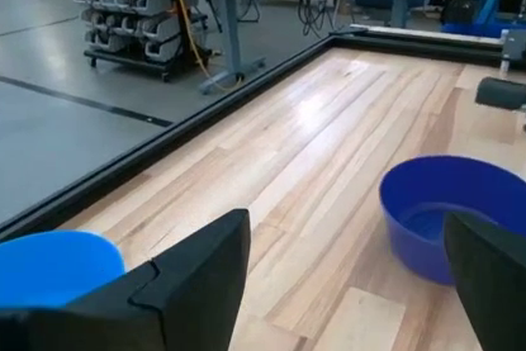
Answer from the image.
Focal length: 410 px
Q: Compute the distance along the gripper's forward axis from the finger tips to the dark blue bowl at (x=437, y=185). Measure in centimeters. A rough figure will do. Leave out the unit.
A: 23
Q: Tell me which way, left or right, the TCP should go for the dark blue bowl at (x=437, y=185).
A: right
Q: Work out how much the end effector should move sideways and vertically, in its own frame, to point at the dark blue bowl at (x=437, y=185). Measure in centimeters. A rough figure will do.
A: 10 right, 9 down
